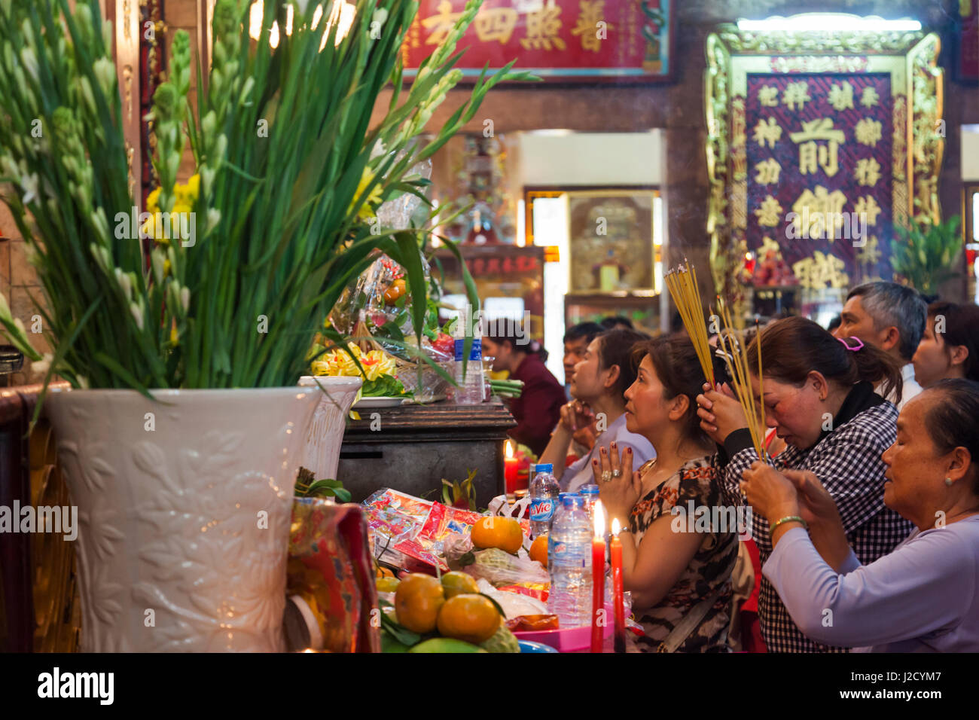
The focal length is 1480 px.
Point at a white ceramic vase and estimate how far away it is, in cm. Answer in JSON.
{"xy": [183, 514], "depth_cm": 169.7}
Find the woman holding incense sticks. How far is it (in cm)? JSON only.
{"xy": [815, 443], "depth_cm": 334.5}
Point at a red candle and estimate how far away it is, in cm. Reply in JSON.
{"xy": [597, 580], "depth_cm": 208.6}
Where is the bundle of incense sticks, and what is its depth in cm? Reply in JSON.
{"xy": [743, 374], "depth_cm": 292.5}
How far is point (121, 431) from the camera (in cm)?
168.8
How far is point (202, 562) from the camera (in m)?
1.707
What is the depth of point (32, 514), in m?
1.840
